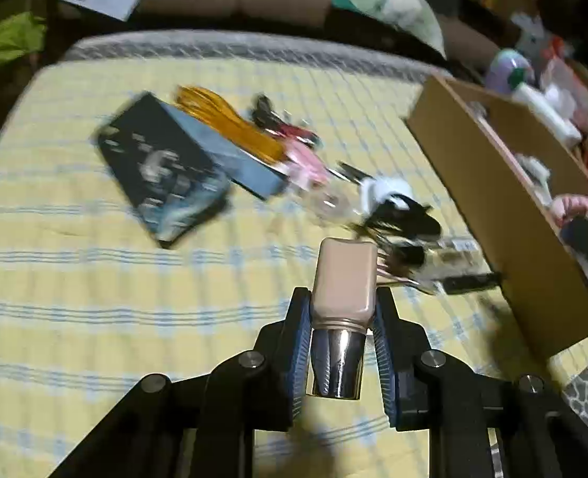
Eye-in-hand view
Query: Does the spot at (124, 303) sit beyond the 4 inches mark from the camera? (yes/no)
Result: Yes
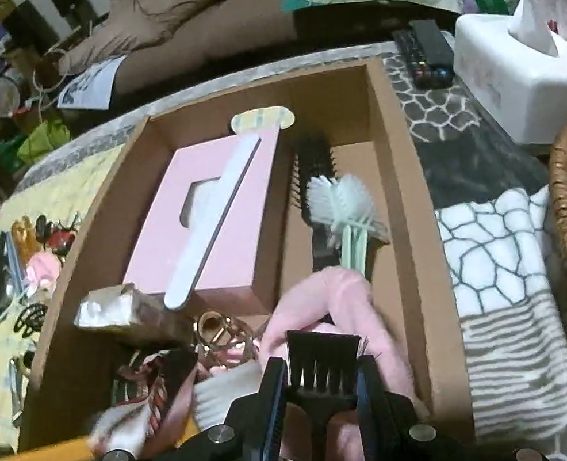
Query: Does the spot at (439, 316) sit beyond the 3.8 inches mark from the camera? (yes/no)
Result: Yes
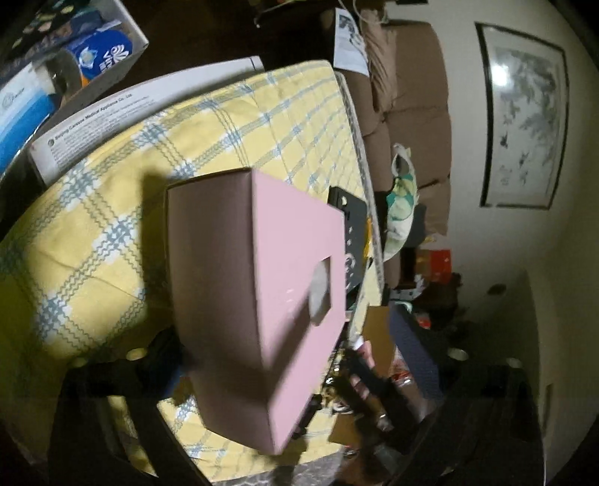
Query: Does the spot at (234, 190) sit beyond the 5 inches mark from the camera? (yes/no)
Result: No
